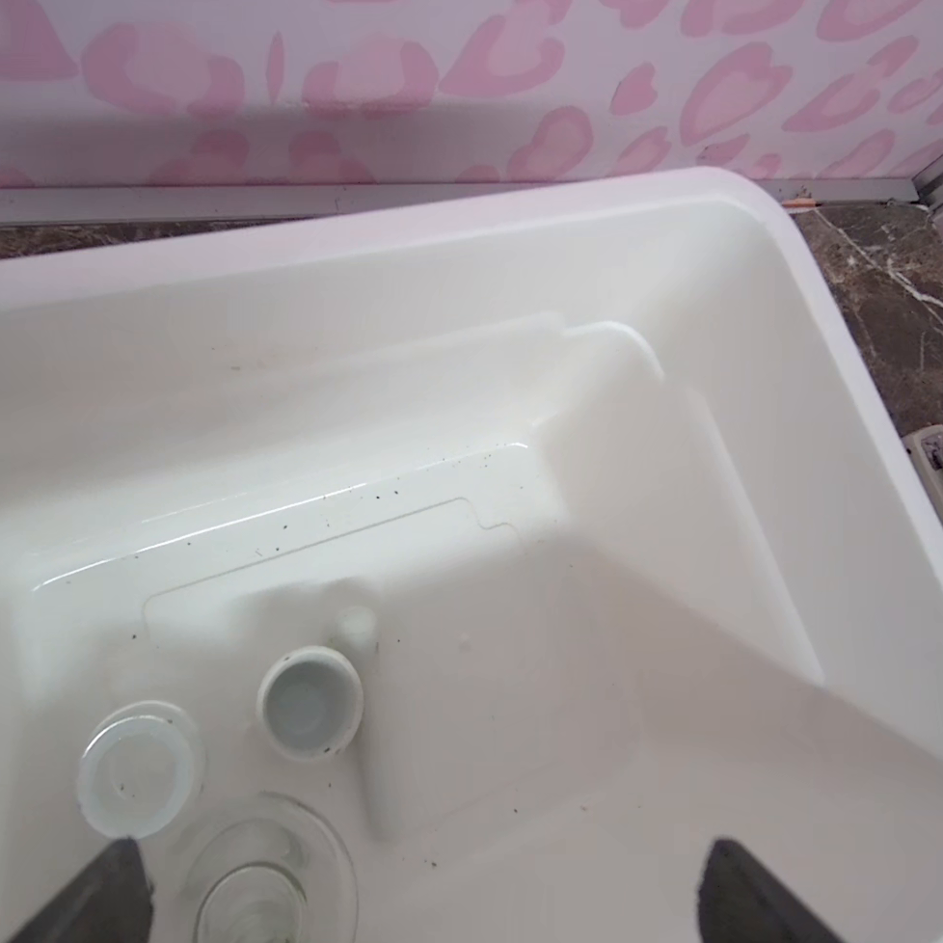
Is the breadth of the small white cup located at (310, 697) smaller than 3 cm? No
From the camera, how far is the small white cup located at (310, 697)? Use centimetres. Depth: 27.4 cm.
